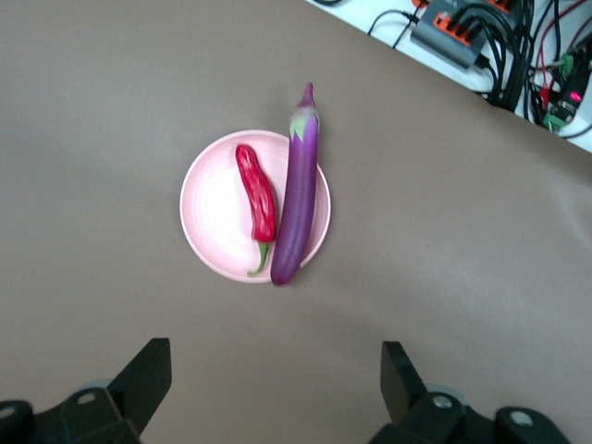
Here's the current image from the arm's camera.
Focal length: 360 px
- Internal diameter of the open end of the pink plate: 0.184 metres
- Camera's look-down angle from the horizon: 88°
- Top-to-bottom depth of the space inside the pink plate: 0.017 metres
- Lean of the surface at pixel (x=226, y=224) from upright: 89°
